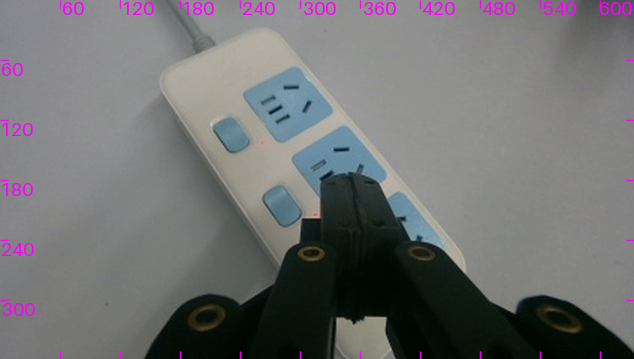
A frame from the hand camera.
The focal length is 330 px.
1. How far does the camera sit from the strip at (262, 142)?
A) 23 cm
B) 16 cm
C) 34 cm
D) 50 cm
B) 16 cm
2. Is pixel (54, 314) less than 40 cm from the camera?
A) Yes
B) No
A) Yes
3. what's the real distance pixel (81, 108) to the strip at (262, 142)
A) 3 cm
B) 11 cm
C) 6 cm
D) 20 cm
B) 11 cm
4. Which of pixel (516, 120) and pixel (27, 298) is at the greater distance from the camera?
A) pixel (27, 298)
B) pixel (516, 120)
B) pixel (516, 120)
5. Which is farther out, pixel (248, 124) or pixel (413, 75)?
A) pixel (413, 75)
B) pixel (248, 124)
A) pixel (413, 75)
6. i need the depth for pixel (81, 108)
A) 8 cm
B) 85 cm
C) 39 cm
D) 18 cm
D) 18 cm
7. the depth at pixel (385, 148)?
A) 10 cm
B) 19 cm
B) 19 cm
